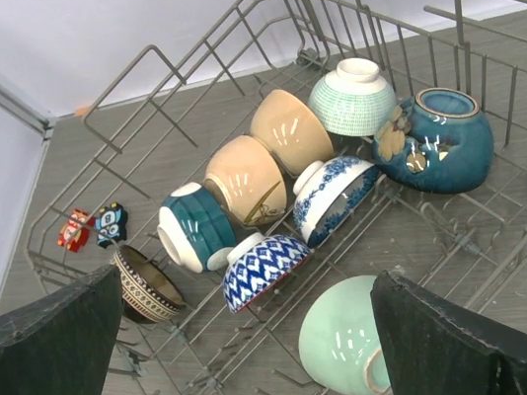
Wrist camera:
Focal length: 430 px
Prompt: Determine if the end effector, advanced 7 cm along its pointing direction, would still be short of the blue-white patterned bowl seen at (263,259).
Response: Yes

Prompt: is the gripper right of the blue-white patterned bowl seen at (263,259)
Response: No

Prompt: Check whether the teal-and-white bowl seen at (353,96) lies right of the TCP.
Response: Yes

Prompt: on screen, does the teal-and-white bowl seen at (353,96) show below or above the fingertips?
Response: Above

